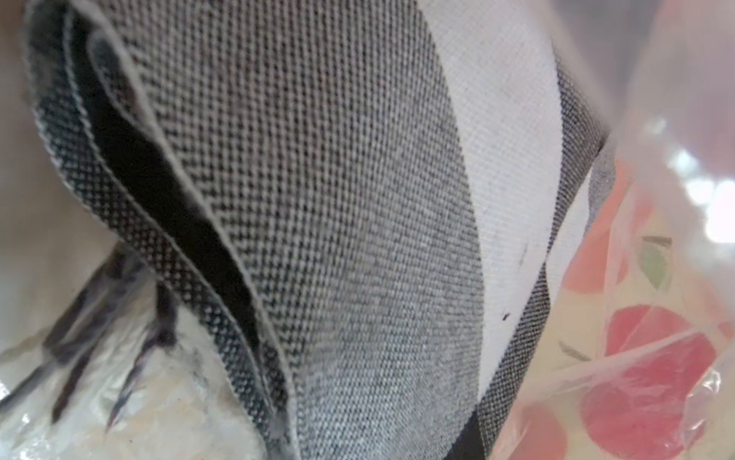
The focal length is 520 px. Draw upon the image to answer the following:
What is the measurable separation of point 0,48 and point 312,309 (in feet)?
0.290

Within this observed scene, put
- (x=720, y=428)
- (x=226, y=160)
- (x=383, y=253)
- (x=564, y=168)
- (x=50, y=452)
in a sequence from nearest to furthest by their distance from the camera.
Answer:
(x=226, y=160) < (x=383, y=253) < (x=50, y=452) < (x=564, y=168) < (x=720, y=428)

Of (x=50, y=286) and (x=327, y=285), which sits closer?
(x=327, y=285)

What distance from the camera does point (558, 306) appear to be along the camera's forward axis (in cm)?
77.3

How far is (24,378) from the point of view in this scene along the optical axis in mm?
129

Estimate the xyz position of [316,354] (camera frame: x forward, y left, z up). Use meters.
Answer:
(0.099, 0.010, -0.023)

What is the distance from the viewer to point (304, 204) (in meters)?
0.094

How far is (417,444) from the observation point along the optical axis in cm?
15.1

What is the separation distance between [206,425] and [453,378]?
4.44 inches

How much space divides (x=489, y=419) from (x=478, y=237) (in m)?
0.081

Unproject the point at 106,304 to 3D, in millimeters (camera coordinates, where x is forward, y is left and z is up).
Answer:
(147, 81, -21)

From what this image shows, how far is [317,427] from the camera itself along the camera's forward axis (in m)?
0.105

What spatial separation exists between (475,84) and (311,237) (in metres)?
0.066

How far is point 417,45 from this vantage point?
0.118 meters

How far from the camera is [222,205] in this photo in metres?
0.081

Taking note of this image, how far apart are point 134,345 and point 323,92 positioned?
0.112 meters

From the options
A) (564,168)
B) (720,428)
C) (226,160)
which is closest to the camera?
(226,160)

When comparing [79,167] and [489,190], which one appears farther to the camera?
[489,190]

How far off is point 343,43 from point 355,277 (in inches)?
1.71

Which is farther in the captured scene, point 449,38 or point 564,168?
point 564,168

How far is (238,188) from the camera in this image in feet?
0.274

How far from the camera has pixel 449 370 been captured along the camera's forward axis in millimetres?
152

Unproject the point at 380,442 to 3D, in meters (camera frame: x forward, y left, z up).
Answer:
(0.129, -0.002, -0.049)
